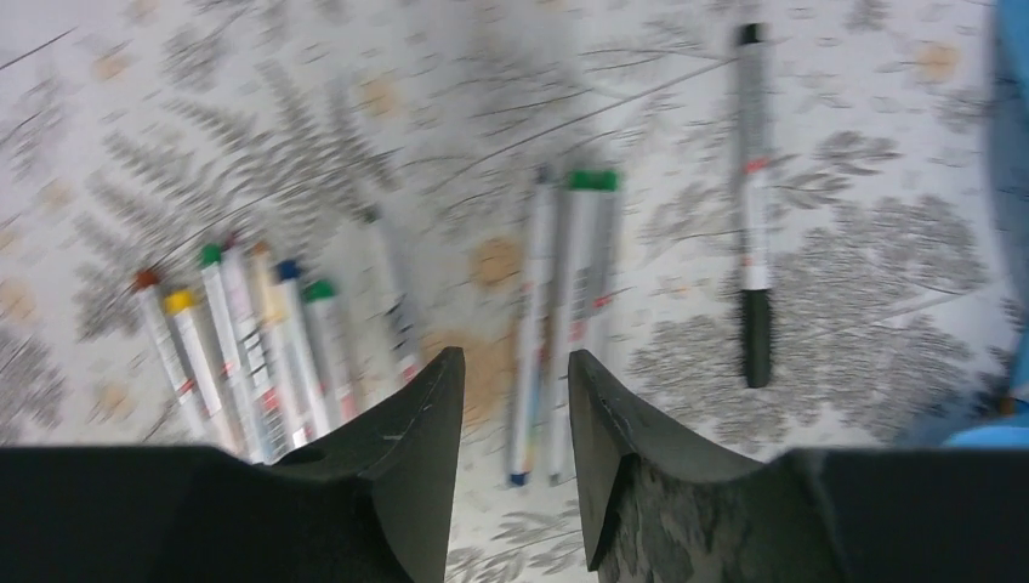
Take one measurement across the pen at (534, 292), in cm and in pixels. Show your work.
True size ≈ 13.7 cm
Opposite edges: (522, 485), (543, 166)
Apparent size = √((543 − 522)² + (485 − 166)²) = 320 px
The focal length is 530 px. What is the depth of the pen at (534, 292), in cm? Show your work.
Distance from the camera = focal length × true size ÷ apparent size = 530 × 13.7 ÷ 320 = 22.7 cm
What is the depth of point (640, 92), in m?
0.205
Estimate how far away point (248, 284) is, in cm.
21.4
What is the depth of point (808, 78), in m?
0.203
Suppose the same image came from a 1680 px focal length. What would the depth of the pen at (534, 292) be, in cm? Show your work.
Distance from the camera = focal length × true size ÷ apparent size = 1680 × 13.7 ÷ 320 = 71.9 cm
